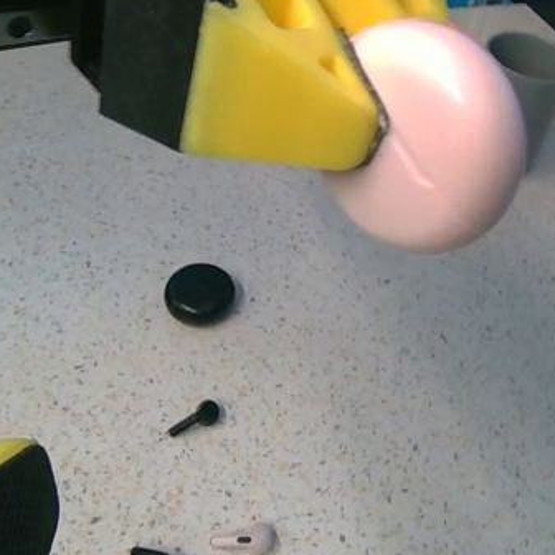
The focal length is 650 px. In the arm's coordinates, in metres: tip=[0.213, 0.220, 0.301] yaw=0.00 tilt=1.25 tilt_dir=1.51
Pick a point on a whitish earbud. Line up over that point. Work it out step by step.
Whitish earbud: pixel (253, 539)
Going straight down, the gripper lands: below the image
Offset right in the image ≈ -0.012 m
Offset up in the image ≈ 0.088 m
Image right, in the arm's axes = (cos(yaw), sin(yaw)) = (cos(0.00), sin(0.00)) = (1.000, 0.000)
Image up, in the arm's axes = (-sin(yaw), cos(yaw)) = (0.000, 1.000)
Move = offset right * image right + offset up * image up = -0.012 * (1.000, 0.000) + 0.088 * (0.000, 1.000) = (-0.012, 0.088) m
Goal = tip + move = (0.213, 0.220) + (-0.012, 0.088) = (0.201, 0.308) m
Distance to move = sqrt((-0.012)^2 + 0.088^2) = 0.089 m
Lined up before moving (within 0.02 m)? 0.089 >= 0.02, so no
